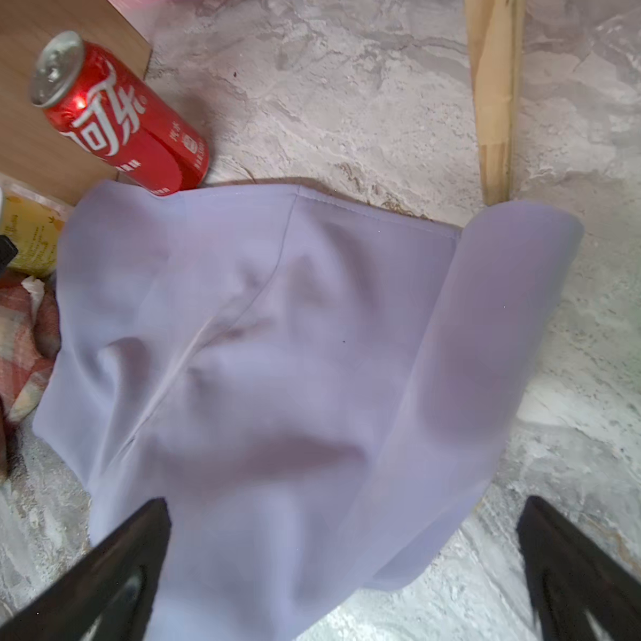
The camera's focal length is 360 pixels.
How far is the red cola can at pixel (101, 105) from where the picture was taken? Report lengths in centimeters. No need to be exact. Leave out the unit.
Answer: 24
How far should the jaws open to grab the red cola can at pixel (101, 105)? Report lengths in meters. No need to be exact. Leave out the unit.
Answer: 0.06
